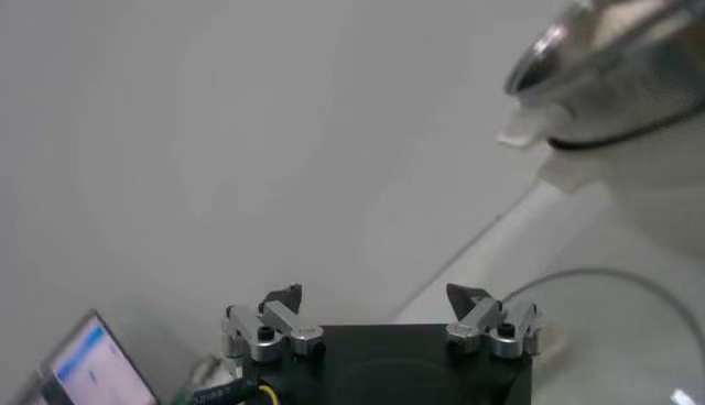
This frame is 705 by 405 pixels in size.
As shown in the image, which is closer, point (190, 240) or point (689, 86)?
point (689, 86)

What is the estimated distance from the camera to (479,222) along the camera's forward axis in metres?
0.694

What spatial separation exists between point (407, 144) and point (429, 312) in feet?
0.996

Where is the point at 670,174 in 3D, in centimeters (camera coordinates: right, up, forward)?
(24.0, 2.4, 27.3)

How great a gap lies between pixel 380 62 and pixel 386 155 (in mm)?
165

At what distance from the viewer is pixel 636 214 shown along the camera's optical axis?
350 millimetres

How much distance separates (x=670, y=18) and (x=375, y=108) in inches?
18.84

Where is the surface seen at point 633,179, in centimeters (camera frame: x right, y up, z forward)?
(23.5, 2.2, 30.2)

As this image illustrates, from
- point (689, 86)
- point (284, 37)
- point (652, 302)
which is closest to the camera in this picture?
point (689, 86)

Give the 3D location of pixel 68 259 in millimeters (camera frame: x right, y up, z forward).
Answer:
(-607, -112, 757)

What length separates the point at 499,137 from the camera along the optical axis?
36.3 centimetres

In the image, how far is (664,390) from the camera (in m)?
0.272

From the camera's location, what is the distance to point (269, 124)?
674mm

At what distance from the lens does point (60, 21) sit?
2.112 feet

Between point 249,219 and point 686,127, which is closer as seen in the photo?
point 686,127

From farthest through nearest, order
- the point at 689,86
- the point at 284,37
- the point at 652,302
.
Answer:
the point at 284,37 > the point at 652,302 > the point at 689,86

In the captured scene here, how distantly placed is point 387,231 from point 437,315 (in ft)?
0.602

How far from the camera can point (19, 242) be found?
0.754 m

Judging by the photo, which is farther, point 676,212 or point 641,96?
point 676,212

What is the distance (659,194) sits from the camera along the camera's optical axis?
295 millimetres

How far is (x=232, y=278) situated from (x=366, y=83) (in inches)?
18.52

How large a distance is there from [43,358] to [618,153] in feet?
3.703

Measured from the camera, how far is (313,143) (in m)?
0.677
